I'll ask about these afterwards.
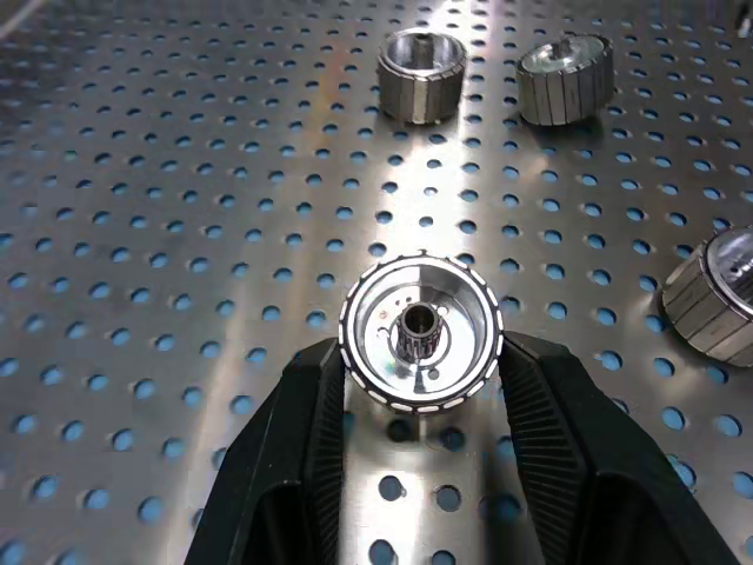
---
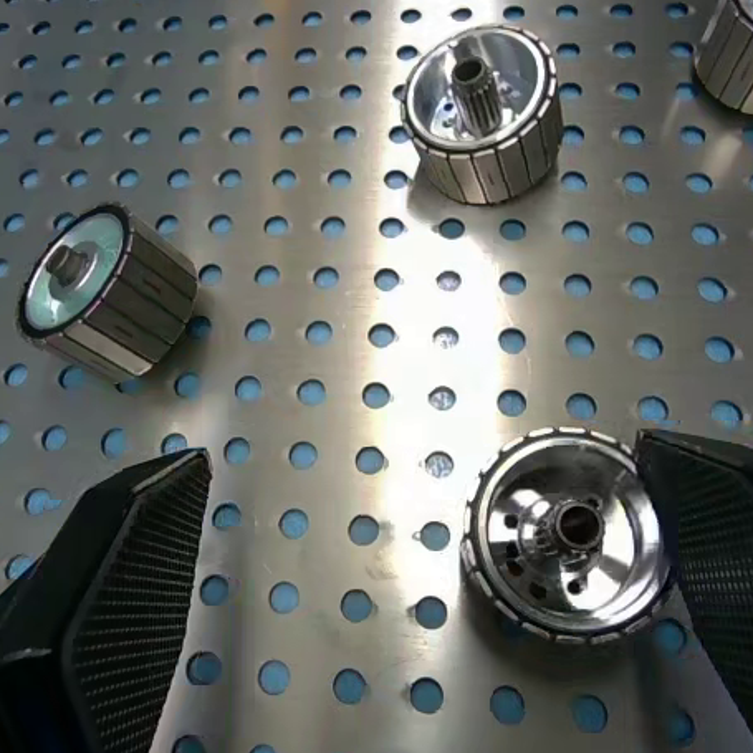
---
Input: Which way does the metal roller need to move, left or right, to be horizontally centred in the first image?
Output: Left.
